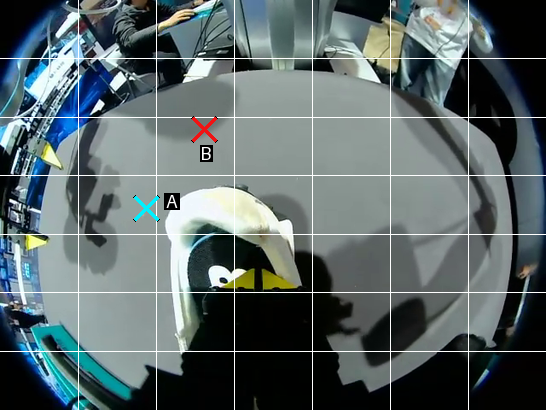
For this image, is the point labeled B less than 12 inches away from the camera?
Yes.
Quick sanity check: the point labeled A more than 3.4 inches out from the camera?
Yes.
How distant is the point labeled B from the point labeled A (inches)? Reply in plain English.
Estimated: 5.3 inches.
